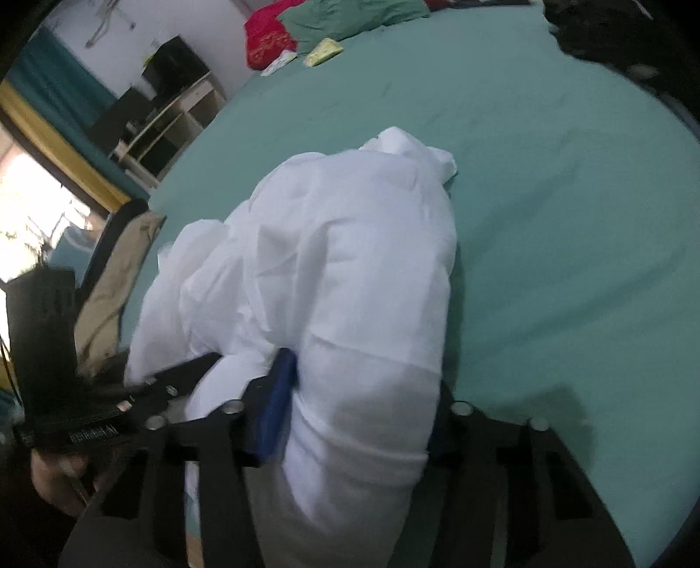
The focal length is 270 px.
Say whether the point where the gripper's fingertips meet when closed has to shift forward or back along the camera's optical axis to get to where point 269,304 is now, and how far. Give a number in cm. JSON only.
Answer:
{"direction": "back", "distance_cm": 2.0}

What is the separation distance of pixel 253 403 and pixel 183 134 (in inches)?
81.67

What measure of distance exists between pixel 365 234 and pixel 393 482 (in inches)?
3.43

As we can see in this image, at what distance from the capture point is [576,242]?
0.301ft

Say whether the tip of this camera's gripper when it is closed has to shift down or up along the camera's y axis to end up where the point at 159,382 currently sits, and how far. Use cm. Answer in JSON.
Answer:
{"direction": "down", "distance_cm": 2.2}

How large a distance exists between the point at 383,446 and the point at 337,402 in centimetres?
2.0

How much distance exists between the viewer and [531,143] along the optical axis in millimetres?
129

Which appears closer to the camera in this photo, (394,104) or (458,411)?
(458,411)

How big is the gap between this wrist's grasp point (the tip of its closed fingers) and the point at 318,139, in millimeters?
230

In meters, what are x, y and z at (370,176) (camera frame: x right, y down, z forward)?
(0.010, -0.049, 0.108)

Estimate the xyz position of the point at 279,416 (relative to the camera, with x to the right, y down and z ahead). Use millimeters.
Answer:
(-24, 44, 84)

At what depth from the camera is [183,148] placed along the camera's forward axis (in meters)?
1.474

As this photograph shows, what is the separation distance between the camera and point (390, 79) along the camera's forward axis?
0.265 metres

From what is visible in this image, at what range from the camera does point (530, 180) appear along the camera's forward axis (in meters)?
0.118

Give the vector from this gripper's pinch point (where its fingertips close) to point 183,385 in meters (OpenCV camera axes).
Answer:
(-0.103, 0.023, 0.007)

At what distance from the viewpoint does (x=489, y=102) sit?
0.164 meters

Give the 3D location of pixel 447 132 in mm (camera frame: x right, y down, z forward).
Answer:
(74, -117, 167)

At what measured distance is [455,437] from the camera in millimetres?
69

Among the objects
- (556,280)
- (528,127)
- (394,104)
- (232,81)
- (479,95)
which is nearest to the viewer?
(556,280)

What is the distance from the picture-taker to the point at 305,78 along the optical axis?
1.533 ft

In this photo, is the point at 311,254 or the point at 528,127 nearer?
the point at 311,254

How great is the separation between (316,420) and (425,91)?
0.965 feet

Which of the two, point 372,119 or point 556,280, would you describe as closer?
point 556,280

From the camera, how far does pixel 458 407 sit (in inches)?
3.10

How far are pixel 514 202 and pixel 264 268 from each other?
0.128 m

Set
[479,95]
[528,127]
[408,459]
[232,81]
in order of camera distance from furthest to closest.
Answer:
[232,81]
[479,95]
[528,127]
[408,459]

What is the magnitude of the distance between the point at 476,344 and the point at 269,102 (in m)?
0.633
